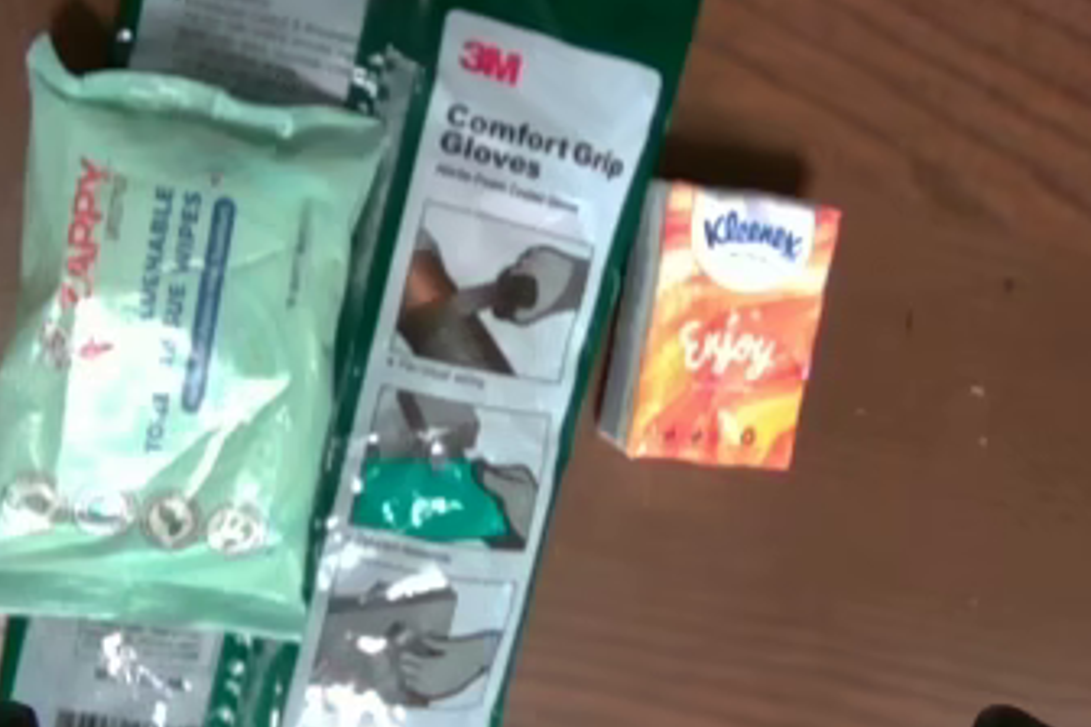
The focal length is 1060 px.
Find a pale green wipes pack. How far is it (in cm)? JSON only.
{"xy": [199, 186], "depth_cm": 22.6}
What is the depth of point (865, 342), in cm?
32.4
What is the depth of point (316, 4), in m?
0.25
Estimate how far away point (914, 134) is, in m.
0.31
